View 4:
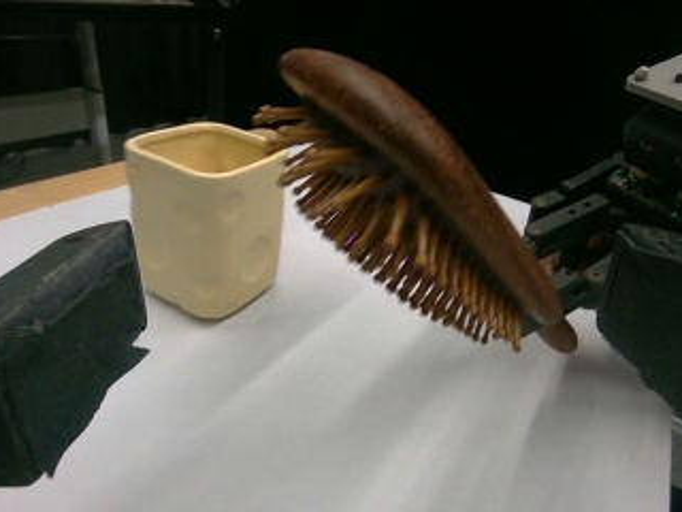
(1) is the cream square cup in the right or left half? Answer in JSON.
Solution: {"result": "left"}
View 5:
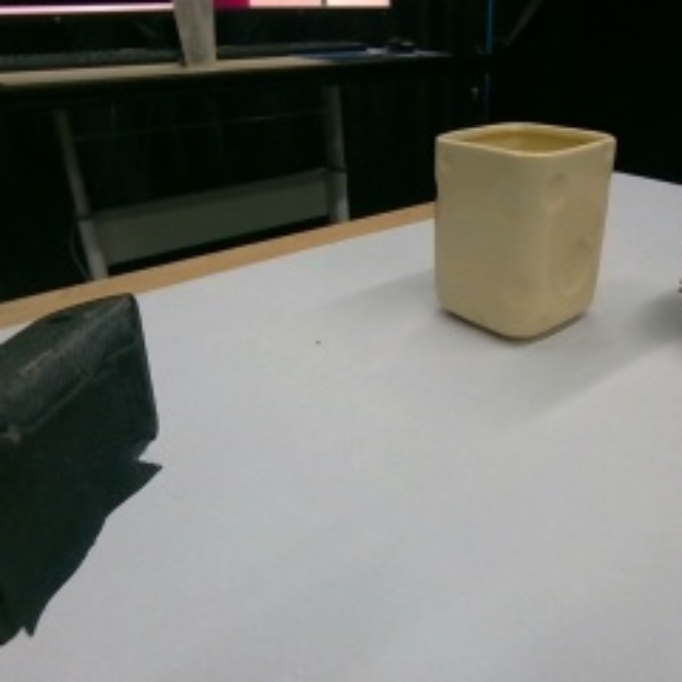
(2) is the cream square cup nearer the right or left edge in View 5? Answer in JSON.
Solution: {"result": "right"}
